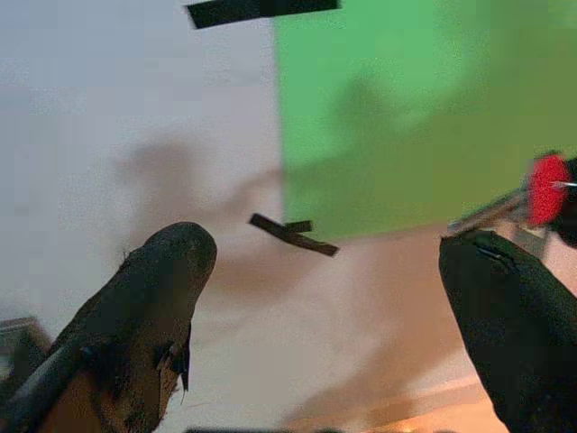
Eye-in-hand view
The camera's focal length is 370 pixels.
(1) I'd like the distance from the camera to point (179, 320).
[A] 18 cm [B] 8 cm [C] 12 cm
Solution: B
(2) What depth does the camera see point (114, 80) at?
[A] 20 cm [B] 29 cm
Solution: B
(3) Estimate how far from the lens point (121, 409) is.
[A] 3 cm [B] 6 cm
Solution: B
